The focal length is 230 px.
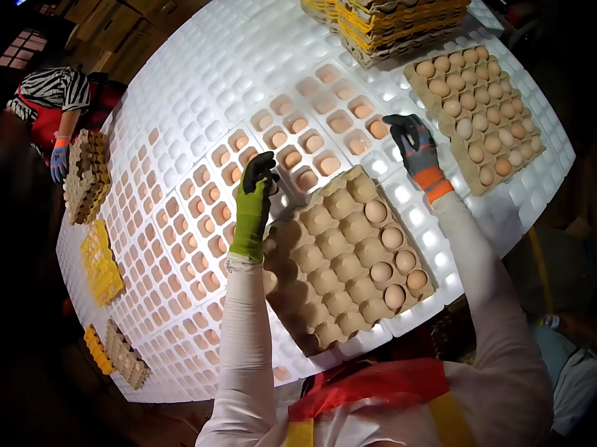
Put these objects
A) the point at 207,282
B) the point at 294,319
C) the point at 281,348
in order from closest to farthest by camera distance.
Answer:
the point at 294,319
the point at 281,348
the point at 207,282

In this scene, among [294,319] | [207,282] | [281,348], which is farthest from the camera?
[207,282]

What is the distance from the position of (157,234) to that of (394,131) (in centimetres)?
64.1

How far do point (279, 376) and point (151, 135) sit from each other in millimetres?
799

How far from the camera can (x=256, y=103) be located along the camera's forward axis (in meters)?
0.47

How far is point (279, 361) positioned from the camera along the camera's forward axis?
0.49m

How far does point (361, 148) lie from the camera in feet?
1.49

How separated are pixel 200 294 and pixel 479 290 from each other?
24.37 inches

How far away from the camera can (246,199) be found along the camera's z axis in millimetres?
347

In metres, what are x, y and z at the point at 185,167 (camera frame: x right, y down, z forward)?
(-0.292, -0.145, 0.530)

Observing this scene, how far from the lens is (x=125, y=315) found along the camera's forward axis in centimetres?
66.7

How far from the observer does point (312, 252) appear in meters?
0.43

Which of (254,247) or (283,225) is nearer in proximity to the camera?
(254,247)

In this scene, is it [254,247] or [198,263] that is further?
[198,263]

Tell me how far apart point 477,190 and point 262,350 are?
486 millimetres

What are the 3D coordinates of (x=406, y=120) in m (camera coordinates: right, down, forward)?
(0.182, -0.171, 0.324)

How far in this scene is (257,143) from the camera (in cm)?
47.0

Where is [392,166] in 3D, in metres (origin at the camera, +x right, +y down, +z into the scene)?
(0.182, -0.108, 0.404)

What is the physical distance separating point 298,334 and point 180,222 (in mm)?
404

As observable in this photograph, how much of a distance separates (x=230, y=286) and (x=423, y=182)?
1.153 feet

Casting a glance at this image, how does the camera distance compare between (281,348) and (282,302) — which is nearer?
(282,302)

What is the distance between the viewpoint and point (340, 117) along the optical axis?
46.4 cm

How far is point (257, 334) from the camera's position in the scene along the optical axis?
0.31m
